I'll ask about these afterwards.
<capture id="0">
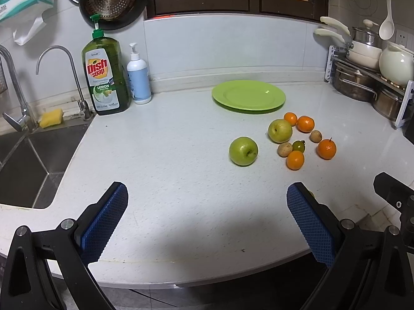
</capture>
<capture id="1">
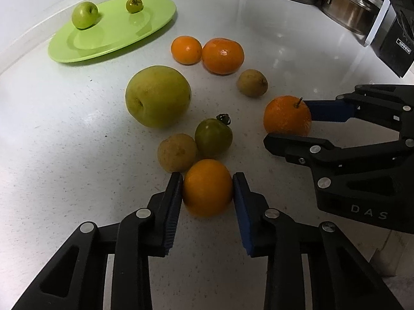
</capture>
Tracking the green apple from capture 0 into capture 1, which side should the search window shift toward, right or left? Left.
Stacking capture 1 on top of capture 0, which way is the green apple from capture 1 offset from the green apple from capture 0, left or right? Left.
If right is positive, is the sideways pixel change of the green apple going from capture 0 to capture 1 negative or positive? Negative.
